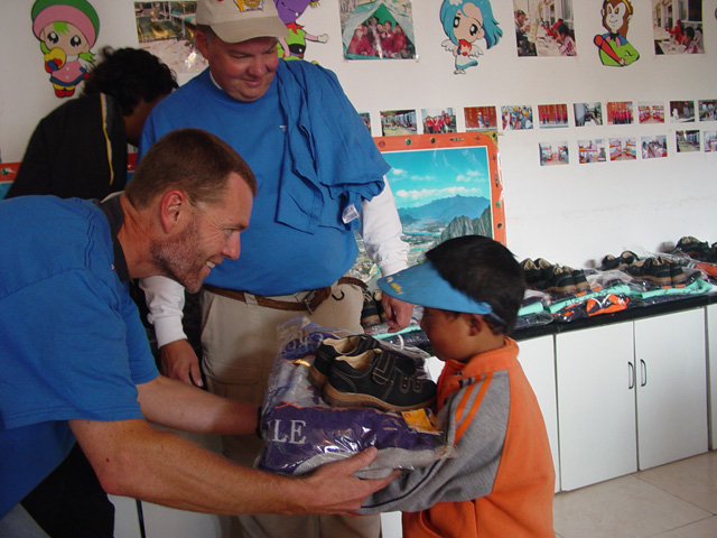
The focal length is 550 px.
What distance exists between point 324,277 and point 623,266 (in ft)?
6.64

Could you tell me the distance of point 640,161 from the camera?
10.8ft

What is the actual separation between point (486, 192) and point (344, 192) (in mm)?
1353

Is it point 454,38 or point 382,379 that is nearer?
point 382,379

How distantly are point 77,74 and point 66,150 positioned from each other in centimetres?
53

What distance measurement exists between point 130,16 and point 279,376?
1796 mm

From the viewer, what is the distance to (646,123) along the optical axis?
3291 millimetres

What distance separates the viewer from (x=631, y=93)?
10.6ft

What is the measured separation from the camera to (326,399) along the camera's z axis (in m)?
1.22

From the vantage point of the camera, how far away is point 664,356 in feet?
9.00

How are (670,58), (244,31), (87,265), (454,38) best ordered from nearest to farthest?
(87,265), (244,31), (454,38), (670,58)

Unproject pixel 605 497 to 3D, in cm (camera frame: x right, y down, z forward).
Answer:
(114, 105, 255)

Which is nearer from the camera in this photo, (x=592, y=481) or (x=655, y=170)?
(x=592, y=481)

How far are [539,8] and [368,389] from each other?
8.43 ft

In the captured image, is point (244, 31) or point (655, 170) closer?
point (244, 31)

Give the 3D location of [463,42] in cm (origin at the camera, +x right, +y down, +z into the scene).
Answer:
(53, -114, 279)

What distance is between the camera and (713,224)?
351 cm

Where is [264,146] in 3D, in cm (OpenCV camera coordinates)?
(-29, -38, 170)

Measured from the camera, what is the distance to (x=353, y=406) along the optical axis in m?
1.20

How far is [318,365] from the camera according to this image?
1242mm

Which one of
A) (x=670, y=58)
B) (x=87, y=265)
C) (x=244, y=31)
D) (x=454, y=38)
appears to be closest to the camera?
(x=87, y=265)

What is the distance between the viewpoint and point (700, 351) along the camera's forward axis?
9.27ft

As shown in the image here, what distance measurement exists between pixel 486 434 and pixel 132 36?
2110 millimetres
